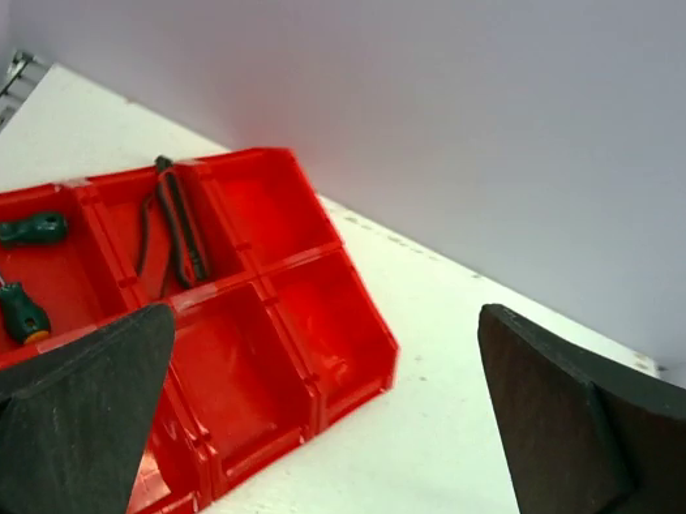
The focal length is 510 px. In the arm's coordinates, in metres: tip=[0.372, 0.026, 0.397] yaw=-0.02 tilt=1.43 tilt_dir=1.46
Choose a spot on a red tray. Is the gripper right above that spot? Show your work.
Red tray: at (283, 342)
Spot straight below the gripper: (114, 471)
Error right in the image: about 0.124 m
Error up in the image: about 0.119 m
Image right, in the arm's axes = (cos(yaw), sin(yaw)) = (cos(-0.02), sin(-0.02)) = (1.000, -0.020)
Image up, in the arm's axes = (-sin(yaw), cos(yaw)) = (0.020, 1.000)
Move = error right * image right + error up * image up = 0.124 * (1.000, -0.020) + 0.119 * (0.020, 1.000) = (0.126, 0.117) m
Goal = tip + move = (0.372, 0.026) + (0.126, 0.117) = (0.498, 0.143) m
Distance to move = sqrt(0.126^2 + 0.117^2) = 0.172 m
Lined up (within 0.02 m)? 0.172 >= 0.02, so no
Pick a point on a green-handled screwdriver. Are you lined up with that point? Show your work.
Green-handled screwdriver: at (25, 318)
Spot straight below the gripper: (114, 471)
Error right in the image: about -0.101 m
Error up in the image: about 0.112 m
Image right, in the arm's axes = (cos(yaw), sin(yaw)) = (cos(-0.02), sin(-0.02)) = (1.000, -0.020)
Image up, in the arm's axes = (-sin(yaw), cos(yaw)) = (0.020, 1.000)
Move = error right * image right + error up * image up = -0.101 * (1.000, -0.020) + 0.112 * (0.020, 1.000) = (-0.099, 0.114) m
Goal = tip + move = (0.372, 0.026) + (-0.099, 0.114) = (0.273, 0.140) m
Distance to move = sqrt((-0.099)^2 + 0.114^2) = 0.151 m
Lined up (within 0.02 m)? 0.151 >= 0.02, so no
